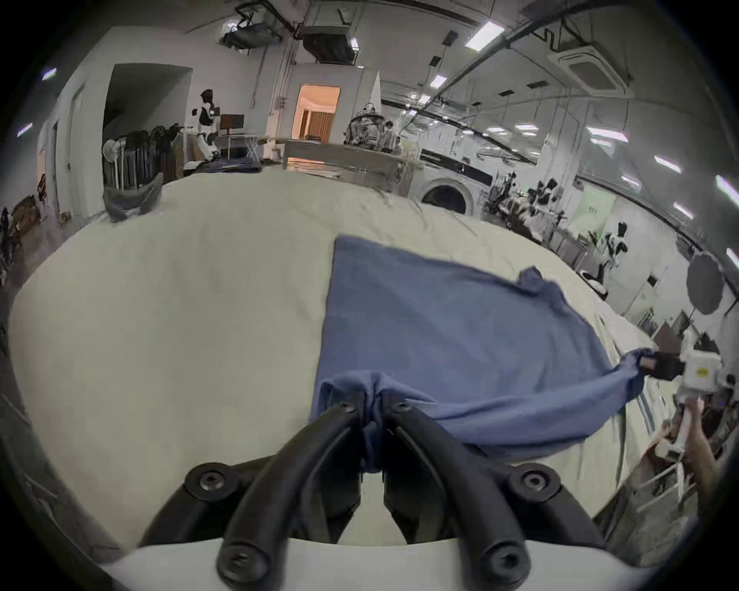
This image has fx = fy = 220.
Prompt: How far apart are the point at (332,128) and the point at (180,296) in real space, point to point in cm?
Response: 656.8 cm

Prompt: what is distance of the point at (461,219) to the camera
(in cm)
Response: 84.3 cm

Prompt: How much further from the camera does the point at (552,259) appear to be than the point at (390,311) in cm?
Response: 62.0 cm

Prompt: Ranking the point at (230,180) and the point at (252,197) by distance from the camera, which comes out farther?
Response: the point at (230,180)

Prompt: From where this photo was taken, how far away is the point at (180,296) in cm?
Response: 20.2 cm

